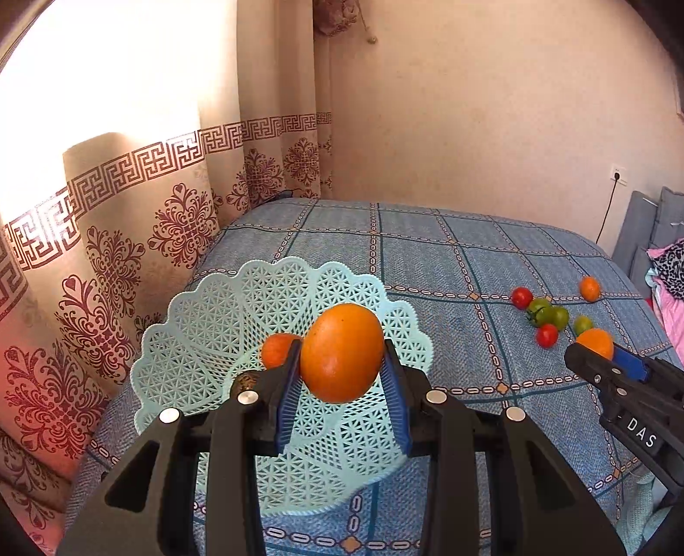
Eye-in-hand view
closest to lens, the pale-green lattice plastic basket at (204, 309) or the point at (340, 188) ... The pale-green lattice plastic basket at (204, 309)
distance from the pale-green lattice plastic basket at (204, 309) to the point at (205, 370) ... 55 millimetres
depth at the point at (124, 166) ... 247 millimetres
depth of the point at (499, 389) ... 195 millimetres
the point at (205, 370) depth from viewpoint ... 196 millimetres
